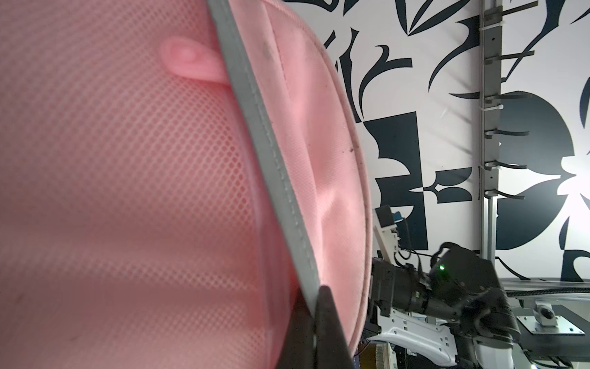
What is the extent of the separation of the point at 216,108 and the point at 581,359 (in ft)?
3.070

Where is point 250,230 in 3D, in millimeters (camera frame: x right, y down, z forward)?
(-15, 15, 84)

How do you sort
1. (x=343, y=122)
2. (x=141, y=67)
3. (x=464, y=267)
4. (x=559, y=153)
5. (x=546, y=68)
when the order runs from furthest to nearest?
(x=559, y=153)
(x=546, y=68)
(x=464, y=267)
(x=343, y=122)
(x=141, y=67)

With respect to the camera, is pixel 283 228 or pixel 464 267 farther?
pixel 464 267

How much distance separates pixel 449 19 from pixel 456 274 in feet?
1.620

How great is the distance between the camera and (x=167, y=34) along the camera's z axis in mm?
66

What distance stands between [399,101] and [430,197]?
0.904ft

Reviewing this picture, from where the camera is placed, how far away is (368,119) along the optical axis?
1.995ft

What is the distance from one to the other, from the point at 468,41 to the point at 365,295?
0.604m

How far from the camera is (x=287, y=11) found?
0.287ft

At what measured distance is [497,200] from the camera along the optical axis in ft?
1.921

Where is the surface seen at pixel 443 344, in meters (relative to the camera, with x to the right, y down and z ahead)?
(0.213, 0.213, 0.331)

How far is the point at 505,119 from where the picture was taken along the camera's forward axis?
498 mm

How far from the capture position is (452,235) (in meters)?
0.674

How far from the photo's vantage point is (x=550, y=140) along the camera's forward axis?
489 mm

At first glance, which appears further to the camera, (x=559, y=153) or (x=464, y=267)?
(x=559, y=153)

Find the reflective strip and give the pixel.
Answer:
(258, 132)

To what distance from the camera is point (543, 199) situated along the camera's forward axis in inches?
21.56

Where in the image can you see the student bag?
(115, 186)
